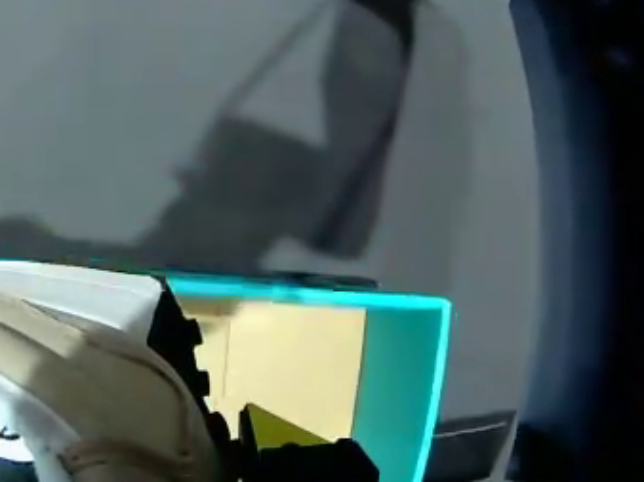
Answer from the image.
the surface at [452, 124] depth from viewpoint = 0.483 m
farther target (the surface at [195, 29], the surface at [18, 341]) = the surface at [195, 29]
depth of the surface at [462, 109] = 0.491 m
